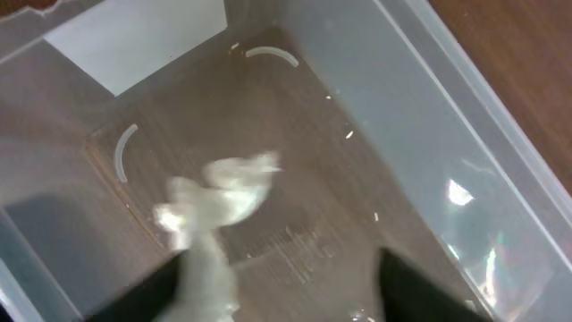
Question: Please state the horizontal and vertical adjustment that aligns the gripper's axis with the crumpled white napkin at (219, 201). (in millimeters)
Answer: The gripper should go 45 millimeters left and 40 millimeters down.

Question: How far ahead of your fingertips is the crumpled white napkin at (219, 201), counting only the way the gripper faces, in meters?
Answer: About 0.096 meters, forward only.

